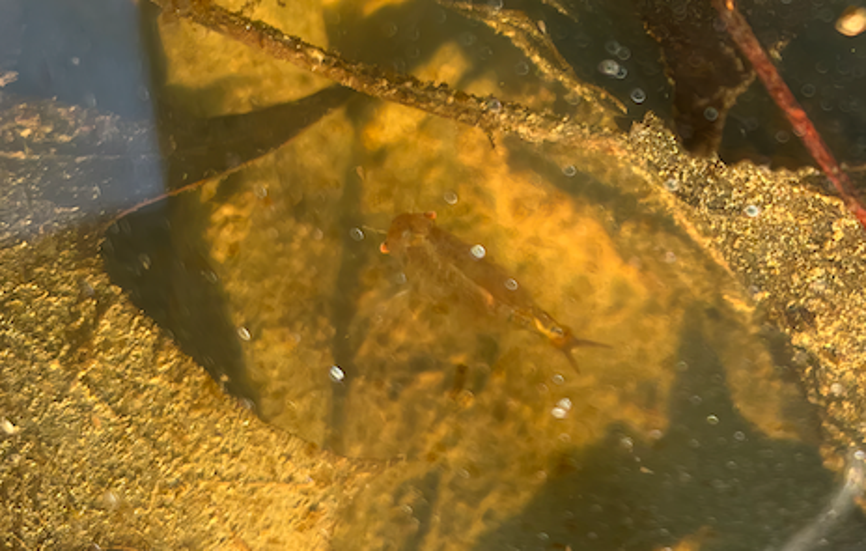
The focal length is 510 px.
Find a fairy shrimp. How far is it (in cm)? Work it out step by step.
Pixel: (473, 277)
Edge pixels: (391, 225), (605, 346)
Apparent size = √((605 - 391)² + (346 - 225)²) = 246 px
Actual size ≈ 1.9 cm
Distance = focal length × actual size / apparent size = 510 × 1.9 / 246 = 3.9 cm
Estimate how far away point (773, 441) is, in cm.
3.7
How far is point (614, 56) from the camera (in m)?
0.036
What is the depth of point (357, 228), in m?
0.040
